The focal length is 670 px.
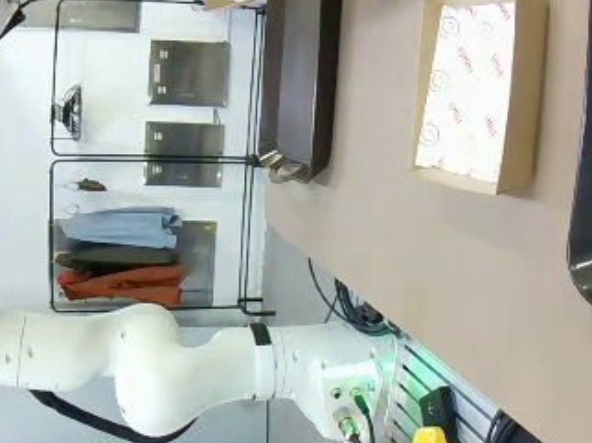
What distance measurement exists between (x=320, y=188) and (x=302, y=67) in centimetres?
16.8

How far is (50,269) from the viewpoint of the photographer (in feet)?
13.438

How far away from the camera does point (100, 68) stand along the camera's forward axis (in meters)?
4.068

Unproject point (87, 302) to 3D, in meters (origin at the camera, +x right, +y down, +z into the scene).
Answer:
(-1.353, 0.509, 4.160)

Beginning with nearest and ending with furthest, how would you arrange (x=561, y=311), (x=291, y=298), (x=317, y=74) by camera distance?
(x=561, y=311) → (x=317, y=74) → (x=291, y=298)

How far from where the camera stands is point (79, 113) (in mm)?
4060

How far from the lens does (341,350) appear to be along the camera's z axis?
96.7 centimetres

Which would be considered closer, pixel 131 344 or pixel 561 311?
pixel 561 311

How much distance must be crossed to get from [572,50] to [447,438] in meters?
0.527

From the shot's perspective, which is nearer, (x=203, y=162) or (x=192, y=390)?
(x=192, y=390)

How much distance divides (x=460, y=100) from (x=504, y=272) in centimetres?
13.0

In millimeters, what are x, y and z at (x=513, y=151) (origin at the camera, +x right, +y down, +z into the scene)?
(141, -47, 418)

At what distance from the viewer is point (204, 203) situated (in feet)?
14.130

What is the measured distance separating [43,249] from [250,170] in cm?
144.3

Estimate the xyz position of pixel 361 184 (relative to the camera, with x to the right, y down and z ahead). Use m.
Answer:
(0.069, -0.039, 0.703)

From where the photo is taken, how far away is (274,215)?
3.453 ft

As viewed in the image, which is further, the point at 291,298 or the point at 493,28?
the point at 291,298

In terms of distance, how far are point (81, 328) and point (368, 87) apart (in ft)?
1.745

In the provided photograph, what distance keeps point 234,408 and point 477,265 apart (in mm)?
4184

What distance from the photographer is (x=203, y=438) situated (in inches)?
173.21

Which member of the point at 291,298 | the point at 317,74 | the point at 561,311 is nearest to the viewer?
the point at 561,311

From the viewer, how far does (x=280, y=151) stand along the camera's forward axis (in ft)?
3.132

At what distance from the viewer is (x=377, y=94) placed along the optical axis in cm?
66.7
